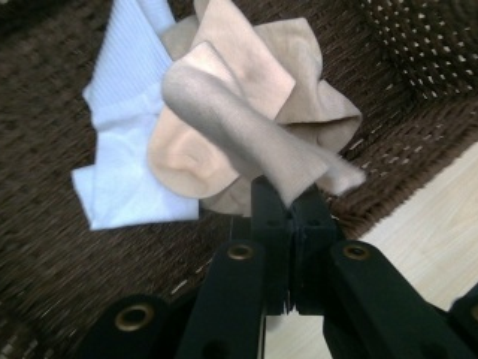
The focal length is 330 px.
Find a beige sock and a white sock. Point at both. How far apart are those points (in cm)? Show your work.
Beige sock: pixel (263, 150), depth ≈ 10.6 cm
White sock: pixel (124, 198), depth ≈ 24.5 cm
Gap across the image ≈ 10.2 cm
Depth gap = 24.5 − 10.6 = 13.9 cm
Straight-line distance = √(gap across the image² + depth gap²) = √(10.2² + 13.9²) = 17.2 cm
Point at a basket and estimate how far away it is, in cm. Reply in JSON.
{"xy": [436, 63], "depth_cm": 25.7}
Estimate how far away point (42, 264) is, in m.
0.247
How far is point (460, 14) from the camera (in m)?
0.213
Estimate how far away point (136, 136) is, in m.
0.249
